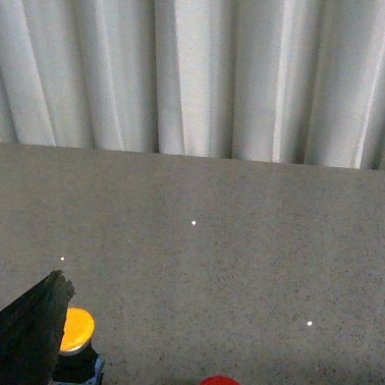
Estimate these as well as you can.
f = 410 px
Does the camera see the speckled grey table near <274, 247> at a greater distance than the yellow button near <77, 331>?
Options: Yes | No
Yes
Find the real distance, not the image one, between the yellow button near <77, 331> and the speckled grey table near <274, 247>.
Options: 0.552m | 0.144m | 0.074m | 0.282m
0.282m
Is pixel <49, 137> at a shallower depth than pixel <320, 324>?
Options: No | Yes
No
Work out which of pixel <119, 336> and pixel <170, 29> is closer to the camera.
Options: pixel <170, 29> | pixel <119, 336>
pixel <119, 336>
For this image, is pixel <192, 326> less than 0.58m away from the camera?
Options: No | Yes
Yes
